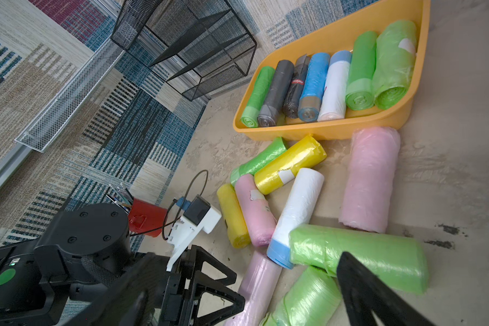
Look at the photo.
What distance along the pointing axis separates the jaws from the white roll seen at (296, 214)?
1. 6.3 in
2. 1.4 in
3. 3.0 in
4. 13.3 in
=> 1.
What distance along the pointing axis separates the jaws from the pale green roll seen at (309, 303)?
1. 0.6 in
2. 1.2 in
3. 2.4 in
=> 3.
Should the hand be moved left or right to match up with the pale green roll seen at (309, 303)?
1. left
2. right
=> 2.
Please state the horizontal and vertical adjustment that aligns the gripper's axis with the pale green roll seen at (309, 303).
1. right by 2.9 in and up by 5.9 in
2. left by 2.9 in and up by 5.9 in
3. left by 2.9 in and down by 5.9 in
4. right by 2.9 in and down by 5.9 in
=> 4.
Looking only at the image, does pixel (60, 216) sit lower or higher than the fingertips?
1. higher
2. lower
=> 1.
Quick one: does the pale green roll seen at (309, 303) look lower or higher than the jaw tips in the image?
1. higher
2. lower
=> 2.
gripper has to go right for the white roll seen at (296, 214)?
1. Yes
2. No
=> 1.
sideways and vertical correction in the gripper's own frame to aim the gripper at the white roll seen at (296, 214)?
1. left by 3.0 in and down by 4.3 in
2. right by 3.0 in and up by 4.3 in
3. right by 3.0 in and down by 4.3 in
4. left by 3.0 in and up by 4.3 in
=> 3.
